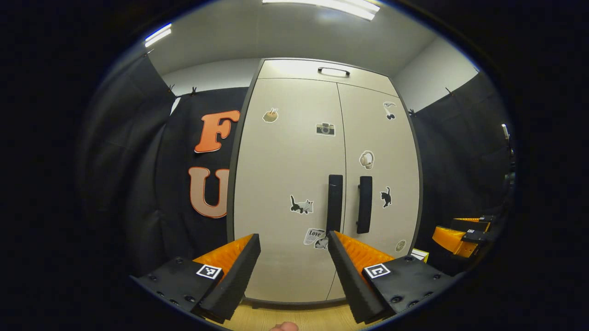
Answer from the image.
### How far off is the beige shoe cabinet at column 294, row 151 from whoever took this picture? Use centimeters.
Looks like 34.9 centimeters.

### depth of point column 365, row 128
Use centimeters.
36.2 centimeters, roughly.

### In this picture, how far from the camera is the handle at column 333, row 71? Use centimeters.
Its depth is about 42.4 centimeters.

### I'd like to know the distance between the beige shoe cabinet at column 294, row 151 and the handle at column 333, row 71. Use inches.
About 15.8 inches, straight-line.

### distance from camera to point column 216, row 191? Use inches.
Close to 32.3 inches.

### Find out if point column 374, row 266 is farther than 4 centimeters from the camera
Yes

